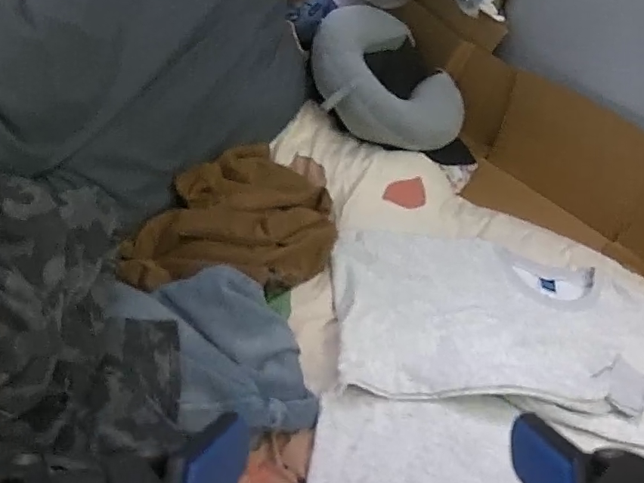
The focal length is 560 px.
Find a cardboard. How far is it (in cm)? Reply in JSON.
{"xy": [565, 166], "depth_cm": 97.3}
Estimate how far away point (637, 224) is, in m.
0.935
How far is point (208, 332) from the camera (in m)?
0.612
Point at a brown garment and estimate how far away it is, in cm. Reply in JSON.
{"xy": [251, 214], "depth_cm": 70.5}
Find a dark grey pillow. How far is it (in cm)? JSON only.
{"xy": [146, 50], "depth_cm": 59.9}
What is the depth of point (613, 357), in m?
0.745
